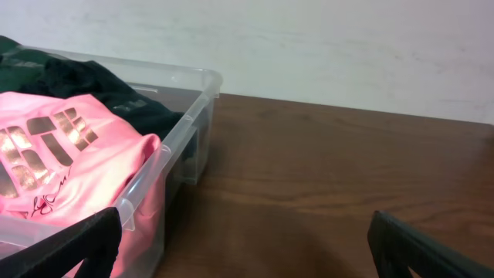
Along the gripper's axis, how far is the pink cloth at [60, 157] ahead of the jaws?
10.6 centimeters forward.
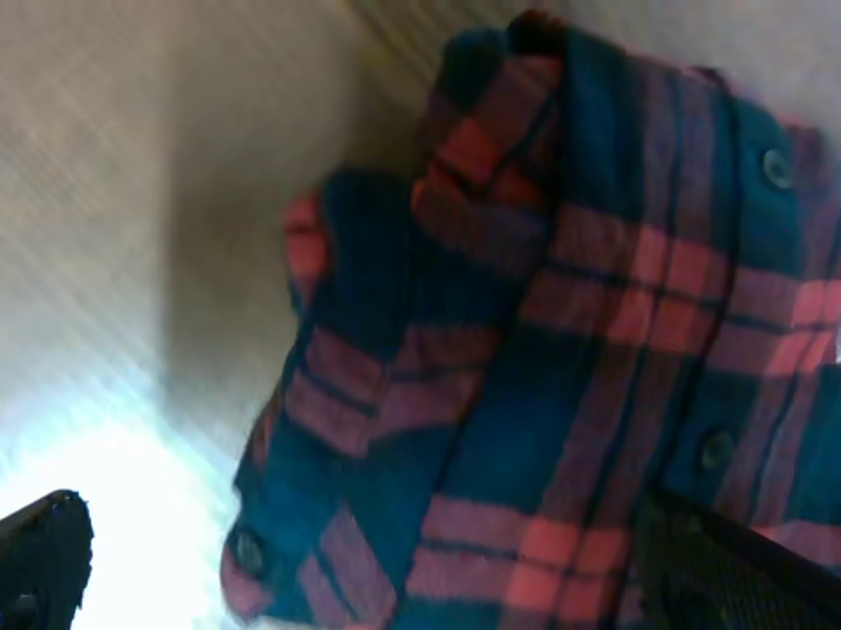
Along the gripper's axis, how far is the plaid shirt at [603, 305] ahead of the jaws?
3.7 centimeters forward.
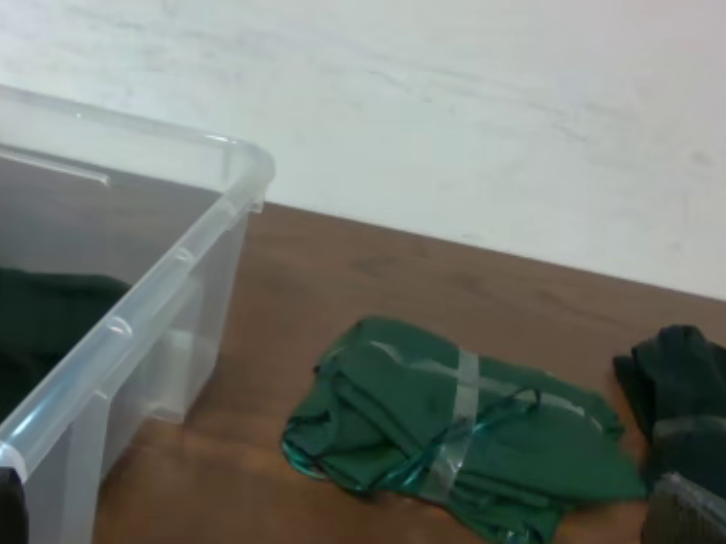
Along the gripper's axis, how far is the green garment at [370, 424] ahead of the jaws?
18.8 centimeters forward.
